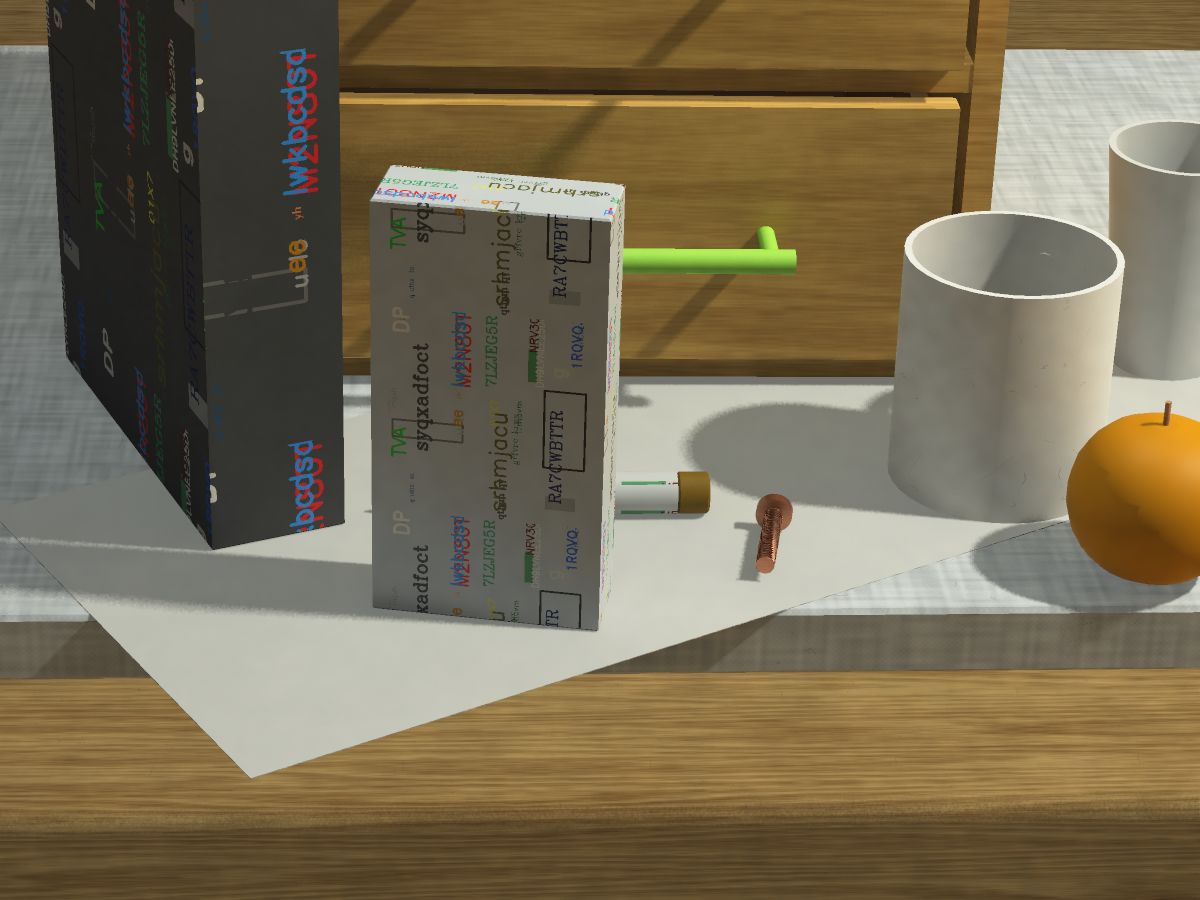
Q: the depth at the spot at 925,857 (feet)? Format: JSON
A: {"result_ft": 8.1}
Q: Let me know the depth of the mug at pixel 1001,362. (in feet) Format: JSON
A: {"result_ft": 4.2}
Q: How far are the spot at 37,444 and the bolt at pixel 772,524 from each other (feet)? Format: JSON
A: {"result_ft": 1.1}
